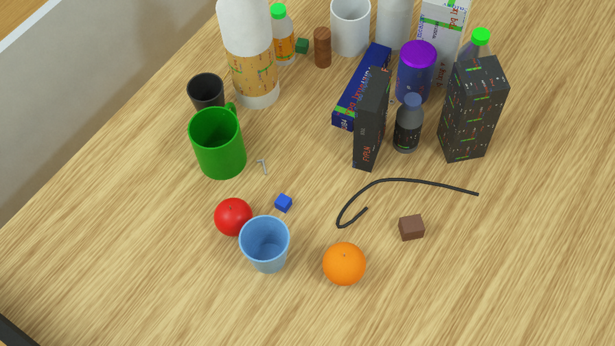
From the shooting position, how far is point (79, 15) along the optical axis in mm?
1186

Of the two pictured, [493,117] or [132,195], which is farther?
[132,195]

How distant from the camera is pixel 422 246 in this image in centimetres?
106.2

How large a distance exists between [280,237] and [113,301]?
29.5cm

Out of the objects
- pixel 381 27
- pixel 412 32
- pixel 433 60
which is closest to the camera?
pixel 433 60

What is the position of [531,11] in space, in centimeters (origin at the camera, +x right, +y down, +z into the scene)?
(47.0, -33.9, 131.5)

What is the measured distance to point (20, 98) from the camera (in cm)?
116.3

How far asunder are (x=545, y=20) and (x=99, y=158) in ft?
3.08

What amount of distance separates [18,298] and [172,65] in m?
0.53

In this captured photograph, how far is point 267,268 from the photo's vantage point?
1013mm

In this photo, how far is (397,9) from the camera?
1165mm

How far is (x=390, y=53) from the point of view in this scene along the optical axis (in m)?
1.24

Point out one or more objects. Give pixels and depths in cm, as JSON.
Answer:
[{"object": "box", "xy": [443, 33], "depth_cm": 110.2}, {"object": "bottle", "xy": [282, 35], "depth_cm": 119.2}, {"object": "block", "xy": [411, 227], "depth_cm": 104.4}]

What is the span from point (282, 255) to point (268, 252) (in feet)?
0.28

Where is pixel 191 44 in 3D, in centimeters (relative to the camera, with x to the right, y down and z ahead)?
(-24.3, -26.7, 130.8)

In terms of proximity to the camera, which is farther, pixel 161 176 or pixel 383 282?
pixel 161 176

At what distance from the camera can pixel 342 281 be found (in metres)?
0.99

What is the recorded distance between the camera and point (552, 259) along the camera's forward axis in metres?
1.04
